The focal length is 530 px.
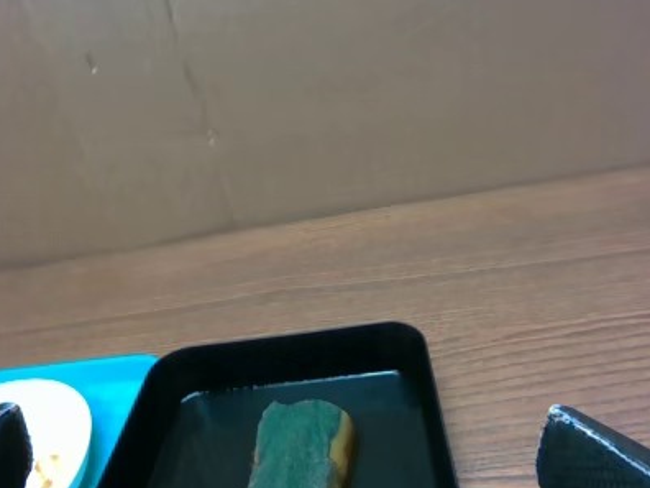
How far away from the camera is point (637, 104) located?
1.874ft

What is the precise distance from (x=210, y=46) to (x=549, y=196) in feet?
1.274

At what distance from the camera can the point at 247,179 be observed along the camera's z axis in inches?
24.24

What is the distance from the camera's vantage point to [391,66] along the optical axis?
0.554 meters

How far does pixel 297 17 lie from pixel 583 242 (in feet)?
1.126

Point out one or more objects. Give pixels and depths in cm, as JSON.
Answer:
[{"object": "cardboard wall", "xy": [251, 78], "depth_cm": 56.0}]

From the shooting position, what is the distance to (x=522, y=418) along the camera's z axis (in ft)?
1.062

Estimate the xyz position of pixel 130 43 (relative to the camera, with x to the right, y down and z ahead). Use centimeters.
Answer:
(-20.5, -21.1, 54.2)

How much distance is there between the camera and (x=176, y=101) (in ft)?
1.876

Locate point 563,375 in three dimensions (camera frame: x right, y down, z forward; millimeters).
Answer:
(150, 83, 350)

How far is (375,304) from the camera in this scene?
45.6 centimetres

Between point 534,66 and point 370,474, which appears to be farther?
point 534,66

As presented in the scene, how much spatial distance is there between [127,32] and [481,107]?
14.97 inches

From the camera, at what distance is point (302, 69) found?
21.84 inches

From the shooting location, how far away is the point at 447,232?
1.804 feet

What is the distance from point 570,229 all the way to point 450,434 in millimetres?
275

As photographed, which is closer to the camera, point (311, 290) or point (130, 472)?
point (130, 472)
